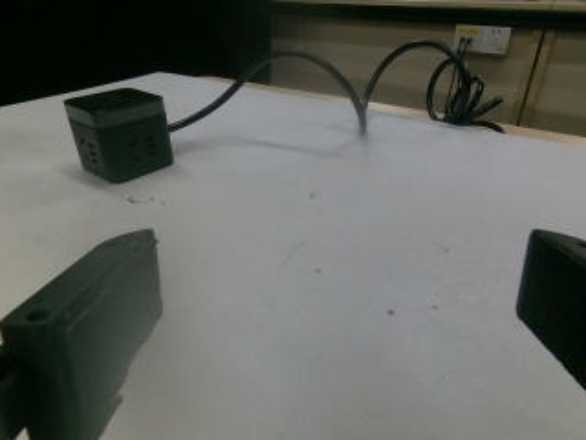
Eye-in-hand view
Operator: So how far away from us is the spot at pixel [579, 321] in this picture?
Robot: The spot at pixel [579, 321] lies at roughly 7.8cm from the camera.
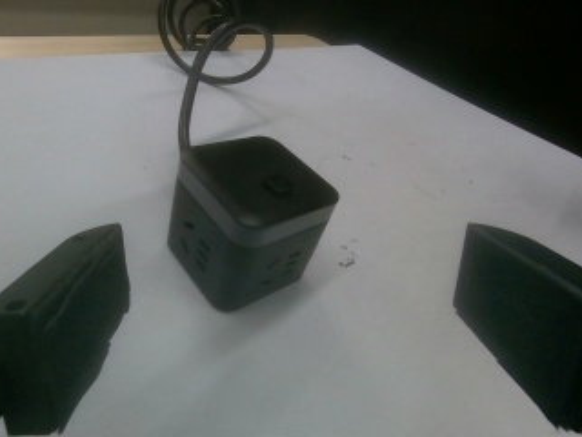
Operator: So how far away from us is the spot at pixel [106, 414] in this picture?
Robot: The spot at pixel [106, 414] lies at roughly 13.8cm from the camera.
